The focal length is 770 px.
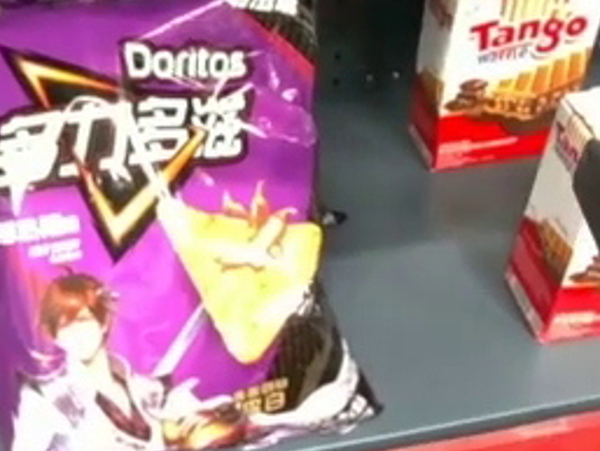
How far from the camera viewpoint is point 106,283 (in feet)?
1.08

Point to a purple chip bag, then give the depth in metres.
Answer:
(145, 230), 0.330 metres

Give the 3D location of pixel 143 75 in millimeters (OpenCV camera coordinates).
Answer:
(-69, -66, 331)

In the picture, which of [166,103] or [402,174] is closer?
[166,103]

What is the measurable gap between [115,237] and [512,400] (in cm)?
22.5

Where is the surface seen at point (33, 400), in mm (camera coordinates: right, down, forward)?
(-118, 78, 335)

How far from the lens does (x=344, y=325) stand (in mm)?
446

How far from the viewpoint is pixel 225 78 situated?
359 mm

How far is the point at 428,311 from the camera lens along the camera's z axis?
1.494ft

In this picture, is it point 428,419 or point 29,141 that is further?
point 428,419

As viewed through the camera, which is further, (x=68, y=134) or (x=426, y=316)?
(x=426, y=316)

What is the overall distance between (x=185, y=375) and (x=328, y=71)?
0.31 meters

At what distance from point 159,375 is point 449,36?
0.26m

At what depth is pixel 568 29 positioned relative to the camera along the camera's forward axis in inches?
18.90

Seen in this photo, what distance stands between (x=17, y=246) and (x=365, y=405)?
0.19m

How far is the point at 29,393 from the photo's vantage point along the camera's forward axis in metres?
0.34

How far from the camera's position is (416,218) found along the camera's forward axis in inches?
19.95

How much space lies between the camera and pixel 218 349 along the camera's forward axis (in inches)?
13.49
